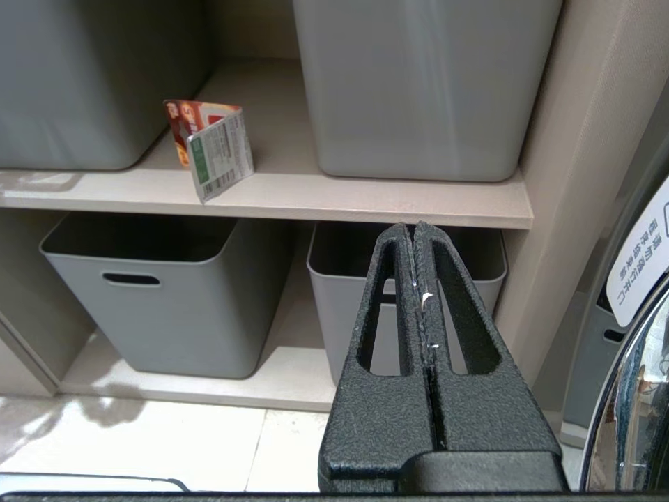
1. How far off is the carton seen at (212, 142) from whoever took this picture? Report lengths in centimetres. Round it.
49 cm
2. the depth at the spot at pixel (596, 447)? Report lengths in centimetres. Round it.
27 cm
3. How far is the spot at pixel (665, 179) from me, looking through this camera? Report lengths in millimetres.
236 mm
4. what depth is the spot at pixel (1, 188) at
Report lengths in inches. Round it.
22 in
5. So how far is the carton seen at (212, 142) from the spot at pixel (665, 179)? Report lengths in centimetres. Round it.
41 cm
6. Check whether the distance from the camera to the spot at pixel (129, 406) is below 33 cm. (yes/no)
No
